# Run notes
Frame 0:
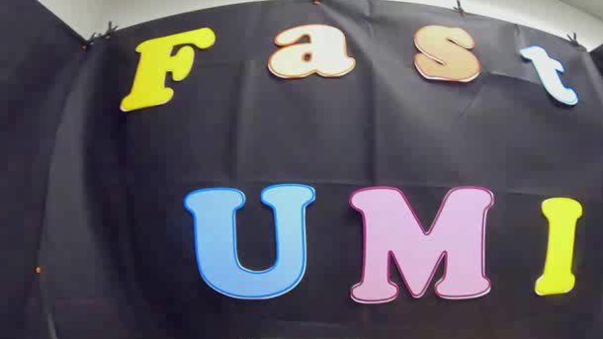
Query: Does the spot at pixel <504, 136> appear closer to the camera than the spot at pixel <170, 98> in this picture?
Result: yes
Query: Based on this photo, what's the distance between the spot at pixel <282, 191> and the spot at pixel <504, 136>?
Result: 0.63 m
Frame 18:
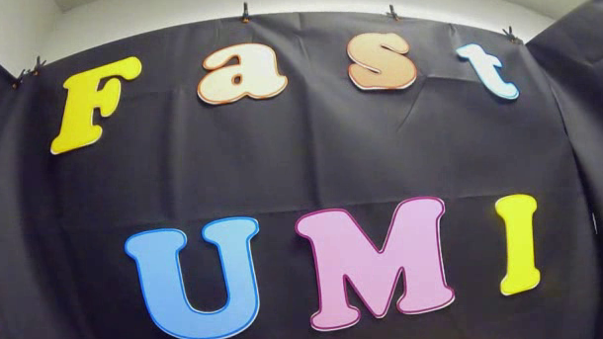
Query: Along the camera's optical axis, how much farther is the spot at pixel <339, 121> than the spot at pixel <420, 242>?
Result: 0.12 m
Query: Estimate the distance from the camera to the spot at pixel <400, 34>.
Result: 0.98 m
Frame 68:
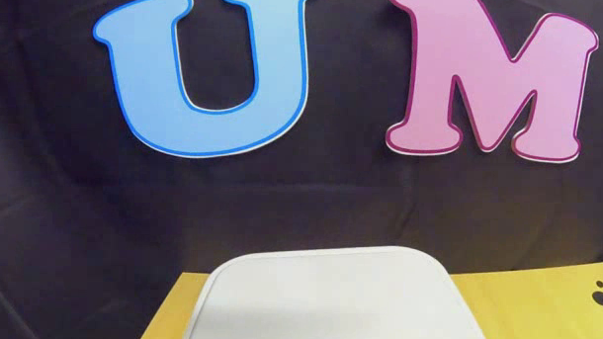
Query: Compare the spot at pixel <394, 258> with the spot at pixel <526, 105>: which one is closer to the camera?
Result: the spot at pixel <394, 258>
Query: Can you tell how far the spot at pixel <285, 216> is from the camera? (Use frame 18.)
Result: 0.72 m
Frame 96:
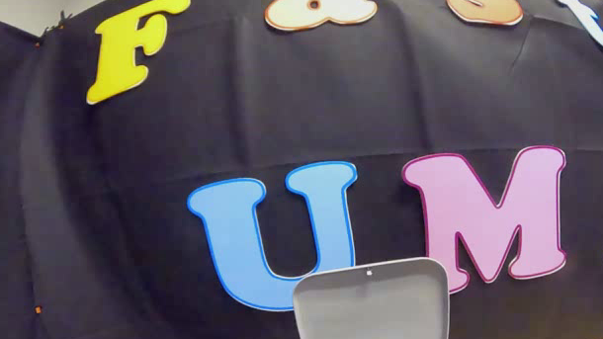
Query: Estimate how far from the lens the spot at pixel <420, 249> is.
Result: 0.56 m
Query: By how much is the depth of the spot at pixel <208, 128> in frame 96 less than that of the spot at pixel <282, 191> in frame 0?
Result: 0.14 m
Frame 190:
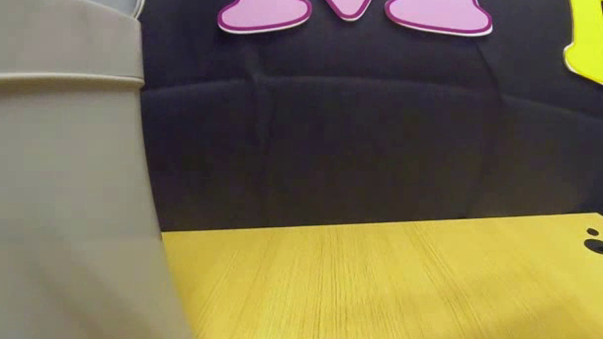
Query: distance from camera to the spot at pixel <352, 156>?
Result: 0.45 m
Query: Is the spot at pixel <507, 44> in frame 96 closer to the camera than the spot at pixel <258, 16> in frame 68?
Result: no
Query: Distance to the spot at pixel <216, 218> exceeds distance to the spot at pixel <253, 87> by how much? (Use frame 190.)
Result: 0.08 m
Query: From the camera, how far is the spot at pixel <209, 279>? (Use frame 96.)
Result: 0.62 m
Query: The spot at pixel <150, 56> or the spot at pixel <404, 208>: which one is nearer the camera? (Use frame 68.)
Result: the spot at pixel <150, 56>
